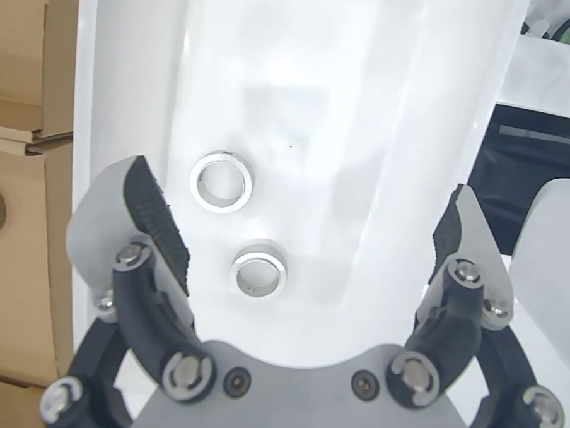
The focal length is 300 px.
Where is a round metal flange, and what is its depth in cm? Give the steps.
Pixel: (222, 178)
Opposite edges: (193, 168), (250, 196)
Size in the image = √((250 − 193)² + (196 − 168)²) = 64 px
Physical size ≈ 4.9 cm
Depth = focal length × physical size ÷ size in the image = 300 × 4.9 ÷ 64 = 23.0 cm
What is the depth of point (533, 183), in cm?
63.0
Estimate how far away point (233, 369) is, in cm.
6.0
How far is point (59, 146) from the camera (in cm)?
18.9
